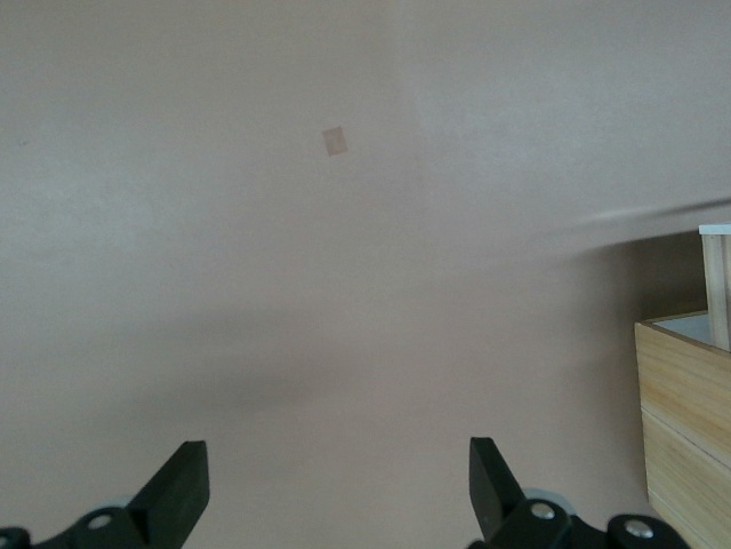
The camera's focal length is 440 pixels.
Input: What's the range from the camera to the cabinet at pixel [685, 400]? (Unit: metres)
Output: About 0.483 m.
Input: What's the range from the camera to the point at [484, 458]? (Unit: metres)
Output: About 0.132 m.
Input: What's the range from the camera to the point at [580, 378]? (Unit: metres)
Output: About 0.570 m.
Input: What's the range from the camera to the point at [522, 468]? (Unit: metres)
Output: About 0.589 m.
